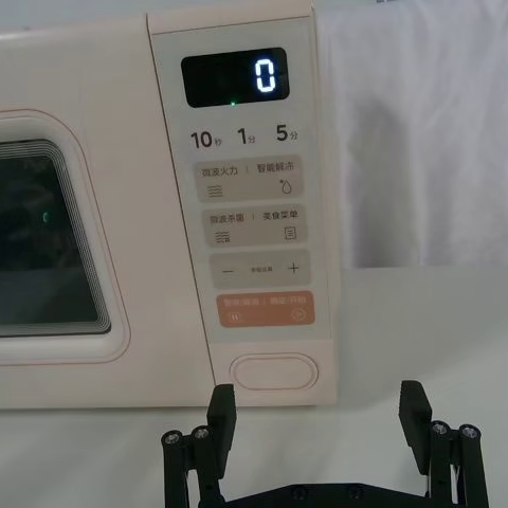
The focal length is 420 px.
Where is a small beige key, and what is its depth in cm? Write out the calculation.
Location: (253, 182)
Edge pixels: (196, 182), (302, 175)
Size in pixels = √((302 - 196)² + (182 - 175)²) = 106 px
Actual size ≈ 5.7 cm
Depth = focal length · actual size / size in pixels = 420 · 5.7 / 106 = 22.6 cm
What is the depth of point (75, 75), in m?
0.211
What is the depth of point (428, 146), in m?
0.528
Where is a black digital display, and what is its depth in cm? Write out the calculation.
Location: (233, 76)
Edge pixels: (184, 83), (287, 72)
Size in pixels = √((287 - 184)² + (83 - 72)²) = 104 px
Actual size ≈ 5.1 cm
Depth = focal length · actual size / size in pixels = 420 · 5.1 / 104 = 20.6 cm
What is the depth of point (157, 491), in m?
0.242
